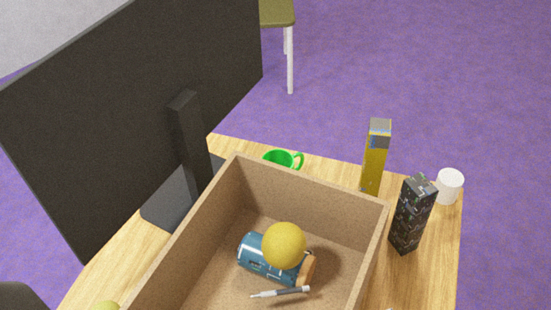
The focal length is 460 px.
Find the distance between the cylinder at pixel <448, 186> and the camera. (in inches) Digits only.
36.1
which one closer to camera, the box at pixel <375, 155> or the monitor at pixel <130, 114>?
monitor
does the pen at pixel <282, 291> exceed 49 inches in distance from the camera
No
From the camera's viewpoint, is the point at <181, 168> closer in than the point at <516, 169>?
Yes
